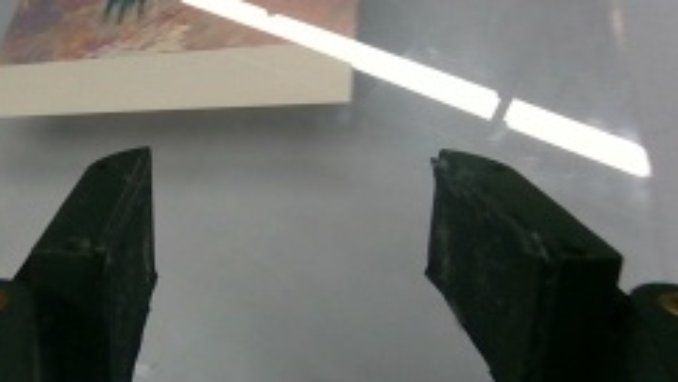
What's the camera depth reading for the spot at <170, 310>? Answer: Measured from the camera, the spot at <170, 310> is 16.5 cm away.
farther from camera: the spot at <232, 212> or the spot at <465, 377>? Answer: Of the two, the spot at <232, 212> and the spot at <465, 377>, the farther is the spot at <232, 212>.
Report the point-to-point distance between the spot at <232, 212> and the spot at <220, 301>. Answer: Between the spot at <232, 212> and the spot at <220, 301>, the distance is 3.1 cm.
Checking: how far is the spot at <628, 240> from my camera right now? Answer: The z-distance from the camera to the spot at <628, 240> is 16.4 cm.
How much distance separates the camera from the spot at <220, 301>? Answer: Measured from the camera, the spot at <220, 301> is 16.6 cm away.
